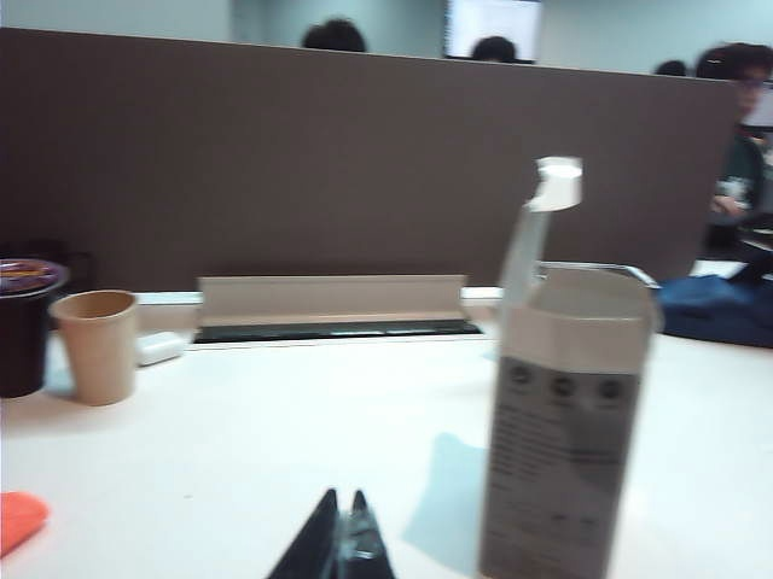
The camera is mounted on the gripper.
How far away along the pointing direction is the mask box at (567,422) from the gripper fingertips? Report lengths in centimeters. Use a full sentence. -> Looking down the gripper's axis, the fingertips are behind the mask box at (567,422) by 16 centimeters.
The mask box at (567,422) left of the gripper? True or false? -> false
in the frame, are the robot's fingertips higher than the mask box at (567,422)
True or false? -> False.
